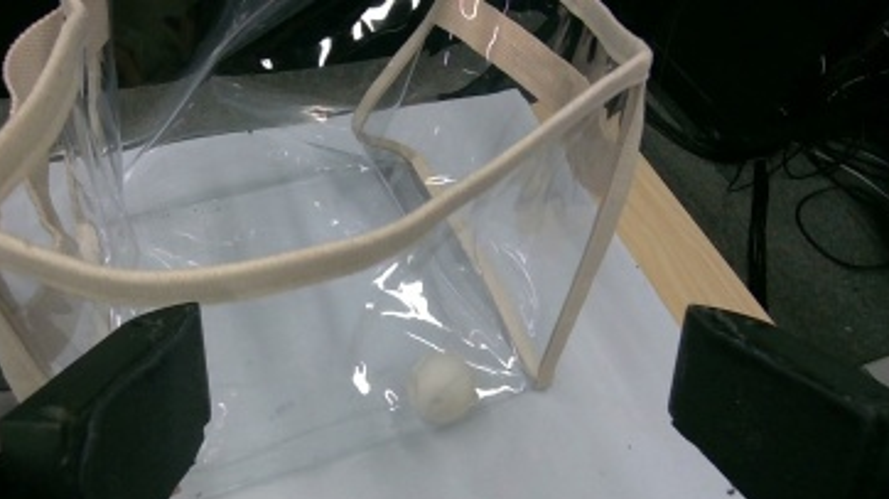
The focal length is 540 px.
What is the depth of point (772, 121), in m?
1.351
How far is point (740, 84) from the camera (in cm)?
131.9
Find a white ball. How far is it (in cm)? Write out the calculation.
Position in the image: (440, 392)
Edges: (417, 363), (467, 414)
Size in the image = √((467 - 417)² + (414 - 363)²) = 71 px
Real size ≈ 4.3 cm
Depth = focal length × real size / size in the image = 540 × 4.3 / 71 = 32.7 cm
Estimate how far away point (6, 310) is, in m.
0.128
